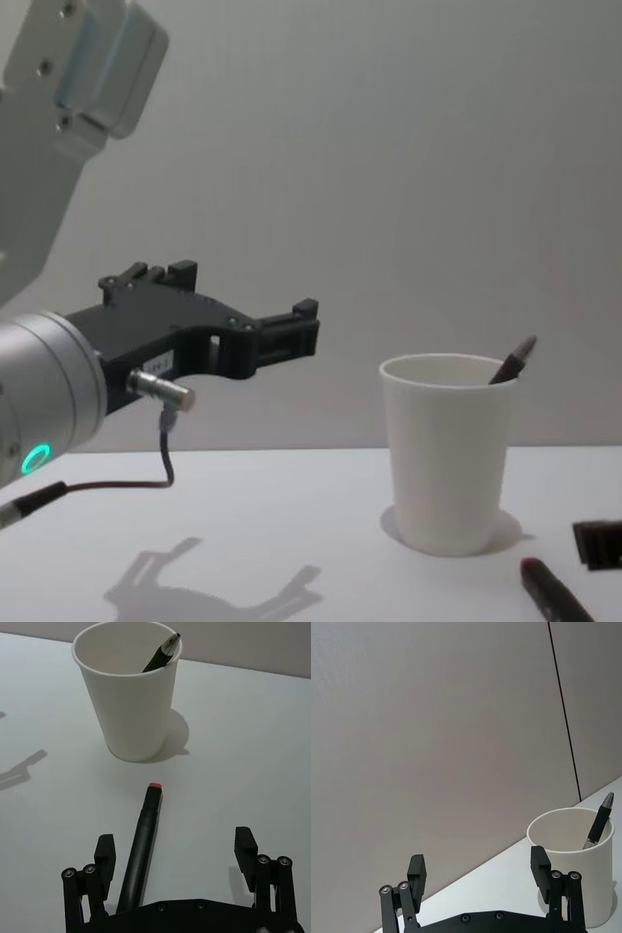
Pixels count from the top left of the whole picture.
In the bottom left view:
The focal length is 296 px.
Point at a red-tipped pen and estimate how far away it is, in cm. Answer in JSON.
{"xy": [142, 843], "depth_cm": 23.2}
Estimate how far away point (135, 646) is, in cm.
25.9
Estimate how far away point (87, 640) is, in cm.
24.3
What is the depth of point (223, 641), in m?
0.39
